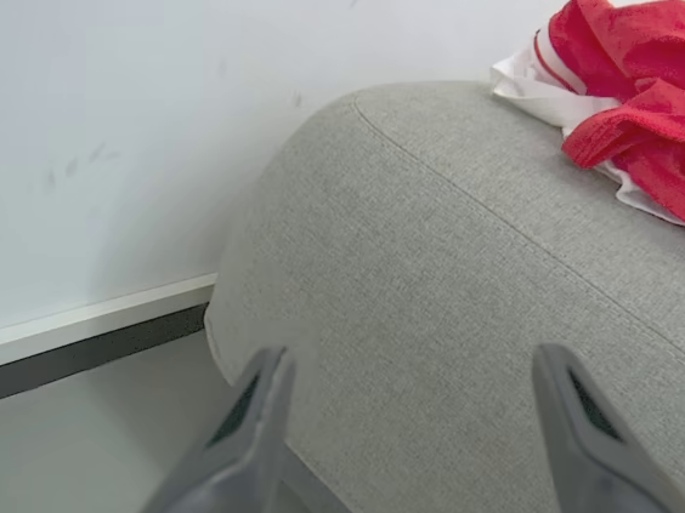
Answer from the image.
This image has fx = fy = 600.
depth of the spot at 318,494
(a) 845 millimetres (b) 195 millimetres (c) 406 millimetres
c
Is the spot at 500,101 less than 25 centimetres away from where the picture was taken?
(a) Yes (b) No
b
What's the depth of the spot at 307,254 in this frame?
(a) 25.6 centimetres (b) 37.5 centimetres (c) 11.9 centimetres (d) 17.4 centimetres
b
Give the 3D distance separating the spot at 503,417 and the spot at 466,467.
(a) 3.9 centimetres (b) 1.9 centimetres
a
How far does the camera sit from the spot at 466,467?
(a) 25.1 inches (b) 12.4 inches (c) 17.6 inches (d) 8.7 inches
b
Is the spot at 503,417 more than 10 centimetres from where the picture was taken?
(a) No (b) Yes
b
